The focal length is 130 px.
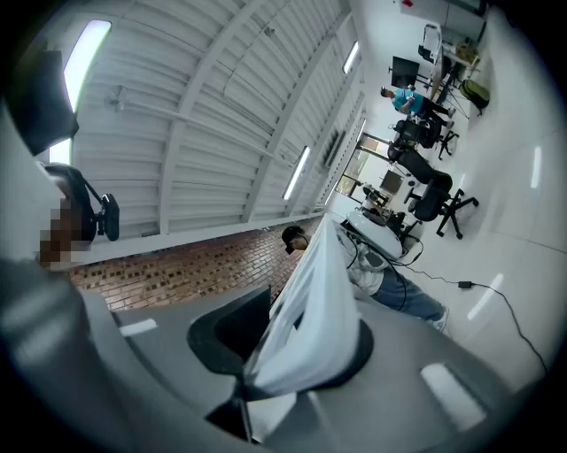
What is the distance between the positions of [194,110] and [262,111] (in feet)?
3.466

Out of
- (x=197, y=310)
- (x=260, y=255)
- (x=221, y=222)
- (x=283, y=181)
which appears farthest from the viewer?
(x=283, y=181)

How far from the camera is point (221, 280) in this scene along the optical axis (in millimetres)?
1207

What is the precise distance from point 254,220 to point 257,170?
3.521ft

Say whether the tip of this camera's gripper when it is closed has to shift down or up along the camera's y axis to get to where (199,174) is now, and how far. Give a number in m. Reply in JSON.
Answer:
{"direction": "up", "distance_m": 0.689}

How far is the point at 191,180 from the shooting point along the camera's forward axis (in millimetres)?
1513

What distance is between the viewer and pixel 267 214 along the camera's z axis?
3338mm

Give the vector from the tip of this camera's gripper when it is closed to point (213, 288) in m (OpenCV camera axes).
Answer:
(-0.645, 0.563, 0.979)

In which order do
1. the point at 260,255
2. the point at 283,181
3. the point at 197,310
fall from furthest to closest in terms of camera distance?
the point at 283,181
the point at 260,255
the point at 197,310

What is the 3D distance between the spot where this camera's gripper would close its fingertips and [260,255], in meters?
1.819

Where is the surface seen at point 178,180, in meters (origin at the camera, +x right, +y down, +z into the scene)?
(-1.293, -0.522, 1.367)

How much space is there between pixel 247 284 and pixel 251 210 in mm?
1577

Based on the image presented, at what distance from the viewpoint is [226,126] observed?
1.483 metres

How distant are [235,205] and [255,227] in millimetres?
562

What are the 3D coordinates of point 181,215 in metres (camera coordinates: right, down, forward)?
(-1.437, -0.098, 1.619)

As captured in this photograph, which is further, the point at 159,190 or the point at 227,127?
the point at 227,127

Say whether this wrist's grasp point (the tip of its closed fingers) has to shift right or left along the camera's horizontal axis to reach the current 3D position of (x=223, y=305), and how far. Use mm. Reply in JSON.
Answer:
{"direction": "left", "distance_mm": 24}

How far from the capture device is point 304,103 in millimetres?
2174

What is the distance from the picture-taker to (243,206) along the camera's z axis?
101.14 inches

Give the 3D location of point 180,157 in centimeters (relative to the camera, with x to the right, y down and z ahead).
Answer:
(-120.5, -75.4, 125.1)

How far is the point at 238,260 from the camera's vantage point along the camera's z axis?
5.153 feet

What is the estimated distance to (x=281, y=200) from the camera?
3.513 meters

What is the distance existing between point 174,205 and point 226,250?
36.27 inches

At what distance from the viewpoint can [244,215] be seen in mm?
2660

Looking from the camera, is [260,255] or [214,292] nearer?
[214,292]

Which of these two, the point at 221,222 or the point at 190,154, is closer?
the point at 190,154

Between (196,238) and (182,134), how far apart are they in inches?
48.21
